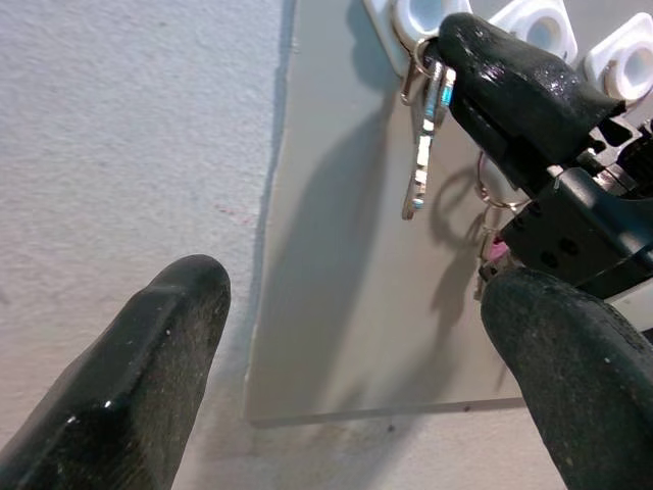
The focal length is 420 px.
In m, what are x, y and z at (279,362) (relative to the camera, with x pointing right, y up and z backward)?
(-0.026, -0.059, -0.209)

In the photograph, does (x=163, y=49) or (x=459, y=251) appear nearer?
(x=163, y=49)

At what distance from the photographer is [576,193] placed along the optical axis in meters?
0.124

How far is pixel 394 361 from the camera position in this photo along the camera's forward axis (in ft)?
0.766

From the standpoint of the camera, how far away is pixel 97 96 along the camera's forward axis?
14.7cm

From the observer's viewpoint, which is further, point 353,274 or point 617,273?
point 353,274

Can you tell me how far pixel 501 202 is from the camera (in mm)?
210

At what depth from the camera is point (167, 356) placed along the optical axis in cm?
6.5

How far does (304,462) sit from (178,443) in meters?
0.191

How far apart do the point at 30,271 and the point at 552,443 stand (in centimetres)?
18.1

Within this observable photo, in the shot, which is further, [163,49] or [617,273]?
[163,49]

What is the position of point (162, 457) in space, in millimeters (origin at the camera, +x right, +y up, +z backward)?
(-27, -34, -67)

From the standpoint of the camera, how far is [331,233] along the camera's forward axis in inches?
7.59

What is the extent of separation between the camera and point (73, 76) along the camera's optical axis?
14.3 centimetres

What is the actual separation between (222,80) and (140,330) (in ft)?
0.401

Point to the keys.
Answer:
(420, 139)

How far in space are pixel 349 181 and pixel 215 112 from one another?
0.063 meters

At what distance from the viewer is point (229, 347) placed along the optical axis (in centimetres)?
19.8
